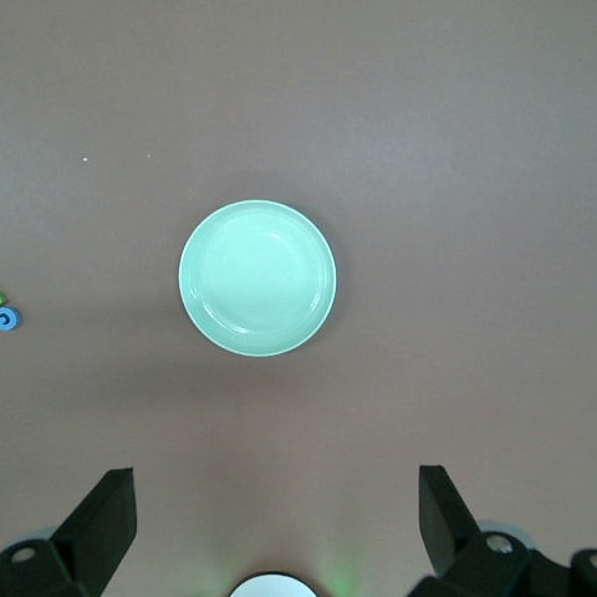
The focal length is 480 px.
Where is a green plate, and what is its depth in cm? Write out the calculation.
Position in the image: (258, 270)
Opposite edges: (179, 278), (335, 278)
Apparent size = 335 − 179 = 156 px
Actual size ≈ 19.6 cm
Depth = focal length × actual size / apparent size = 480 × 19.6 / 156 = 60.3 cm
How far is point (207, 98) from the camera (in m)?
0.59
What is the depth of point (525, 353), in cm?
64.0
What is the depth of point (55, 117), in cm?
59.9
